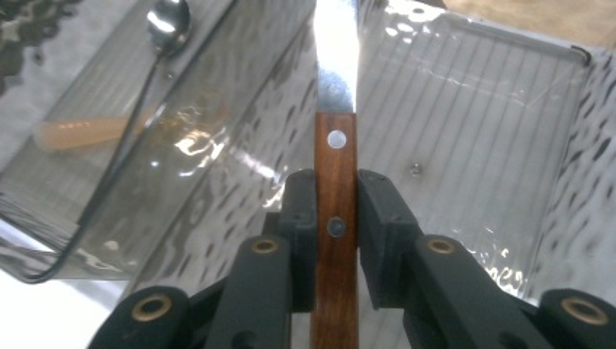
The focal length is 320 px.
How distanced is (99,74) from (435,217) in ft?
0.867

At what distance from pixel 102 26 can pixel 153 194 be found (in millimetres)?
184

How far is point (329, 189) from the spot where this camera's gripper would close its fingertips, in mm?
27

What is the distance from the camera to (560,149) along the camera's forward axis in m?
0.190

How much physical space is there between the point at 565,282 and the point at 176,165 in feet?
0.616

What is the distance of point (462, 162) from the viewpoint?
0.193 metres

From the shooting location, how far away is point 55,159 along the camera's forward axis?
221mm

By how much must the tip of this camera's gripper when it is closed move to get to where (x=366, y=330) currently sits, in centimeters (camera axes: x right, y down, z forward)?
(2.3, 7.6, 5.5)

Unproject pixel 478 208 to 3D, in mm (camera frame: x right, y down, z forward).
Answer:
(99, 20, 183)

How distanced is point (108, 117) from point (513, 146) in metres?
0.276

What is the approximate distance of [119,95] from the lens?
0.772 feet

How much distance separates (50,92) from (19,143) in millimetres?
42

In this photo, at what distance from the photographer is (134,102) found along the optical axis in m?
0.232

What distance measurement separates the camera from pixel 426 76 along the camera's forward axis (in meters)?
0.215

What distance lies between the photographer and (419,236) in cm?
7.0

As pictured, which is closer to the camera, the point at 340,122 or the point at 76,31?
the point at 340,122

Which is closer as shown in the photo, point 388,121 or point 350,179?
point 350,179

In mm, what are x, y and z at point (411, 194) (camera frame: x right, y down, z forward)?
(63, 12, 189)

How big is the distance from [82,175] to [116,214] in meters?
0.110

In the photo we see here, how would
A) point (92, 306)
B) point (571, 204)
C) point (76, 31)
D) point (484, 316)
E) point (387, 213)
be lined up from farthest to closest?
point (76, 31), point (92, 306), point (571, 204), point (387, 213), point (484, 316)

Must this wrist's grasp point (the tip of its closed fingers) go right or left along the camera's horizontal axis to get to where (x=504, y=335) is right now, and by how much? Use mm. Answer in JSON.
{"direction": "right", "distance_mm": 20}

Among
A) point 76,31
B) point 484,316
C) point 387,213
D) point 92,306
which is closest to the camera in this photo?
point 484,316

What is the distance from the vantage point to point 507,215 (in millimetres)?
180

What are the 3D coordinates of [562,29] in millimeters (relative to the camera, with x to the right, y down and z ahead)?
(171, -97, 210)

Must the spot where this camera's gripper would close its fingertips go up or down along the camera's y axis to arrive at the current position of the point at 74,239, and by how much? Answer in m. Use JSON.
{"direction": "down", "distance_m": 0.018}

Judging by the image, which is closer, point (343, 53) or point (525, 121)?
point (343, 53)

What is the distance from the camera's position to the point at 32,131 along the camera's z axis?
0.231m
